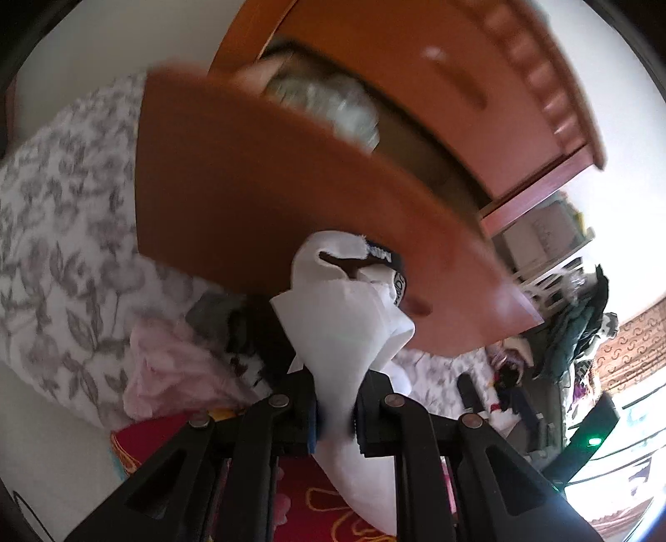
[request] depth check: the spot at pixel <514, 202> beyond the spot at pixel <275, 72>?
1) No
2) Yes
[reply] 2
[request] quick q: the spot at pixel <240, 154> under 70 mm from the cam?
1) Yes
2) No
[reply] 2
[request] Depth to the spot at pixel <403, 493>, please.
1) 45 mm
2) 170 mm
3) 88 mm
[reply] 1
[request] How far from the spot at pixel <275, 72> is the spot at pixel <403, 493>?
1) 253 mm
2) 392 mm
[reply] 2
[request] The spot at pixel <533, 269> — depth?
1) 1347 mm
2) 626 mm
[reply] 2
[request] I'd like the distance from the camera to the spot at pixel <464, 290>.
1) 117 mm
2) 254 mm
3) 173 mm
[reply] 3
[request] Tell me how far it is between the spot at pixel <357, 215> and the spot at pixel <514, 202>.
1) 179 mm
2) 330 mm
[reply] 2
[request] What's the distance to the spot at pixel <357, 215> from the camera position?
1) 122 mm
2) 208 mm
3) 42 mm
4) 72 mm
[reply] 1
